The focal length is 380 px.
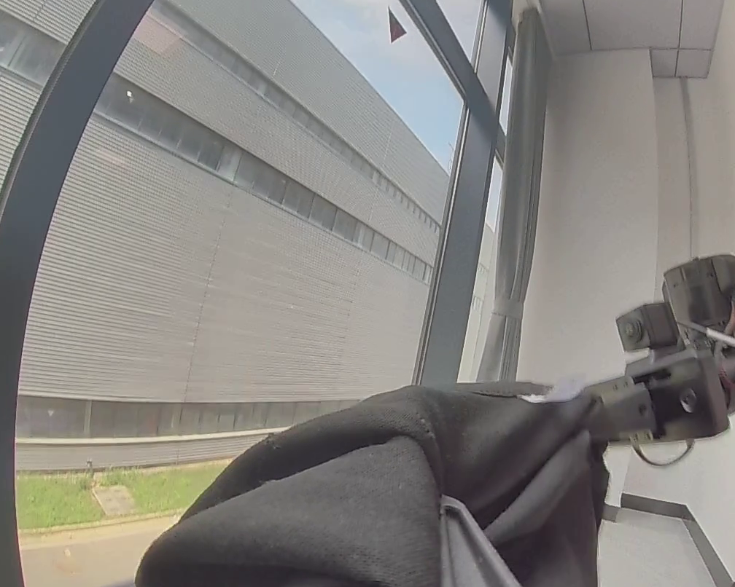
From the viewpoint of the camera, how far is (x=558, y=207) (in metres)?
1.936

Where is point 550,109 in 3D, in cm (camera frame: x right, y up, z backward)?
(112.7, 117.4, -208.3)

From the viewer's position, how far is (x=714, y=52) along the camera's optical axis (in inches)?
61.10

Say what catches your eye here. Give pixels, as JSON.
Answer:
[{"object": "garment", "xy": [370, 514]}]

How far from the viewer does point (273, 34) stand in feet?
2.776

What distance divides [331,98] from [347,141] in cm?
13.7

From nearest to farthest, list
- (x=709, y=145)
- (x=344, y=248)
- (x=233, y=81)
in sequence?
(x=233, y=81) → (x=344, y=248) → (x=709, y=145)

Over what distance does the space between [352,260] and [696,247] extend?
6.454 feet

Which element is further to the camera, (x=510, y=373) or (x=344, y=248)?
(x=510, y=373)

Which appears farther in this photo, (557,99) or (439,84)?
(557,99)

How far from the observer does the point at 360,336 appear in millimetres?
1265

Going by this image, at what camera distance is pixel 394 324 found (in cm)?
142.0

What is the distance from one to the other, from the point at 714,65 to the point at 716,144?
55.3 centimetres

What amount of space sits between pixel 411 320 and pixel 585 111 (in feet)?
5.758

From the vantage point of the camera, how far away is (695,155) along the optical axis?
5.754 ft

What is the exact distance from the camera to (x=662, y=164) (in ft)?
6.123

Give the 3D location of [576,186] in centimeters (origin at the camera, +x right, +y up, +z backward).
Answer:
(116.5, 61.8, -190.9)

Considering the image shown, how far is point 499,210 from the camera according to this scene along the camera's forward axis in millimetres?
1800
